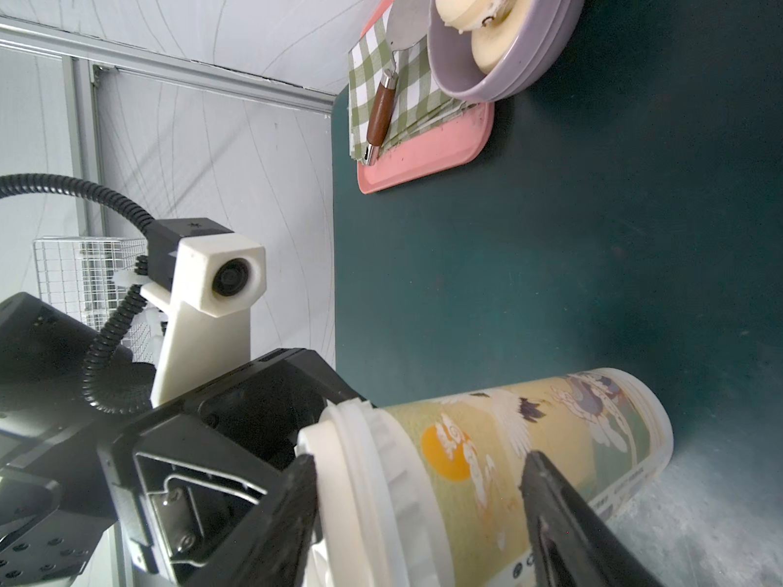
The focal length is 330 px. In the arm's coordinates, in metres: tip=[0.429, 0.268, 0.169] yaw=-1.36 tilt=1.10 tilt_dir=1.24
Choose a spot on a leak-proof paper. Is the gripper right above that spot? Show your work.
Leak-proof paper: pixel (400, 487)
Spot straight below the gripper: (431, 470)
Gap right in the image ≈ 0.000 m
Gap up in the image ≈ -0.003 m
Image right, in the arm's axes = (cos(yaw), sin(yaw)) = (cos(-1.36), sin(-1.36)) = (0.209, -0.978)
Image up, in the arm's axes = (-sin(yaw), cos(yaw)) = (0.978, 0.209)
Move = gap right × image right + gap up × image up = 0.000 × (0.209, -0.978) + (-0.003) × (0.978, 0.209) = (-0.003, -0.001) m
Target = tip + move = (0.429, 0.268) + (-0.003, -0.001) = (0.426, 0.267) m
Length of the move = √((-0.003)² + (-0.001)²) = 0.003 m
Lined up (within 0.02 m)? 0.003 < 0.02, so yes
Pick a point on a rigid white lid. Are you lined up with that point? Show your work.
Rigid white lid: pixel (366, 483)
Spot straight below the gripper: (431, 470)
Gap right in the image ≈ -0.003 m
Gap up in the image ≈ 0.000 m
Image right, in the arm's axes = (cos(yaw), sin(yaw)) = (cos(-1.36), sin(-1.36)) = (0.209, -0.978)
Image up, in the arm's axes = (-sin(yaw), cos(yaw)) = (0.978, 0.209)
Move = gap right × image right + gap up × image up = -0.003 × (0.209, -0.978) + 0.000 × (0.978, 0.209) = (-0.001, 0.003) m
Target = tip + move = (0.429, 0.268) + (-0.001, 0.003) = (0.428, 0.271) m
Length of the move = √((-0.001)² + 0.003²) = 0.003 m
Lined up (within 0.02 m)? 0.003 < 0.02, so yes
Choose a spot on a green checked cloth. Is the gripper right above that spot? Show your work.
Green checked cloth: pixel (406, 77)
Spot straight below the gripper: (431, 470)
Gap right in the image ≈ -0.257 m
Gap up in the image ≈ 0.291 m
Image right, in the arm's axes = (cos(yaw), sin(yaw)) = (cos(-1.36), sin(-1.36)) = (0.209, -0.978)
Image up, in the arm's axes = (-sin(yaw), cos(yaw)) = (0.978, 0.209)
Move = gap right × image right + gap up × image up = -0.257 × (0.209, -0.978) + 0.291 × (0.978, 0.209) = (0.231, 0.312) m
Target = tip + move = (0.429, 0.268) + (0.231, 0.312) = (0.660, 0.580) m
Length of the move = √(0.231² + 0.312²) = 0.388 m
Lined up (within 0.02 m)? 0.388 ≥ 0.02, so no
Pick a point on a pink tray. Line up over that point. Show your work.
Pink tray: pixel (422, 161)
Spot straight below the gripper: (431, 470)
Gap right in the image ≈ -0.234 m
Gap up in the image ≈ 0.190 m
Image right, in the arm's axes = (cos(yaw), sin(yaw)) = (cos(-1.36), sin(-1.36)) = (0.209, -0.978)
Image up, in the arm's axes = (-sin(yaw), cos(yaw)) = (0.978, 0.209)
Move = gap right × image right + gap up × image up = -0.234 × (0.209, -0.978) + 0.190 × (0.978, 0.209) = (0.137, 0.269) m
Target = tip + move = (0.429, 0.268) + (0.137, 0.269) = (0.566, 0.537) m
Length of the move = √(0.137² + 0.269²) = 0.302 m
Lined up to begin with (within 0.02 m)? 0.302 ≥ 0.02, so no
